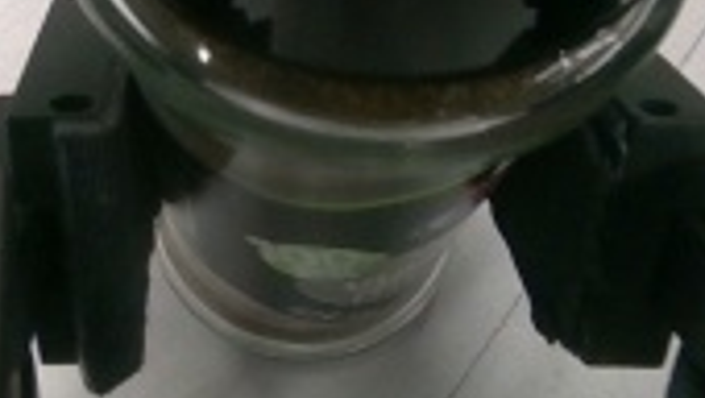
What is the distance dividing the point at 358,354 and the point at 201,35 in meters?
0.084

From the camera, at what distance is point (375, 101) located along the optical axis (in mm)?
50

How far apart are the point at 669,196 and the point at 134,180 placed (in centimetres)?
4.1

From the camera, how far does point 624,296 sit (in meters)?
0.073

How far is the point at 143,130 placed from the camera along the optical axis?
0.074 metres

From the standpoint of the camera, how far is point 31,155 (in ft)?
0.221

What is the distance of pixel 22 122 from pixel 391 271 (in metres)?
0.036

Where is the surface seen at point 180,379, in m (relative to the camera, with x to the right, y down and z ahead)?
(-0.024, 0.025, 0.123)

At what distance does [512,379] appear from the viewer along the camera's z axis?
5.05 inches

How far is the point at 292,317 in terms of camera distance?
0.098 meters

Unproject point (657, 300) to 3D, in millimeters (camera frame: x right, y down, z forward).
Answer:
(23, 8, 73)

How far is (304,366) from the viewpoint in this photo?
126mm

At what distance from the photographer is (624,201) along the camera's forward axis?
0.069 metres

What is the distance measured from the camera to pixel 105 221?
0.069 meters

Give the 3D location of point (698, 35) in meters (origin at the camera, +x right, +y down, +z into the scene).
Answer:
(0.055, -0.027, 0.150)
